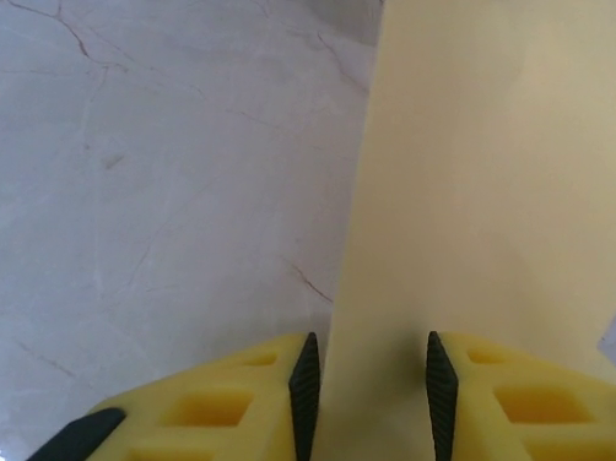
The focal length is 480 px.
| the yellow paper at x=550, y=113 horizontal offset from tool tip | right by 45 millimetres |
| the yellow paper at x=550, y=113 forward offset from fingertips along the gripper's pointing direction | 48 millimetres |
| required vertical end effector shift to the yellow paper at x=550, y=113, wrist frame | up by 33 millimetres |
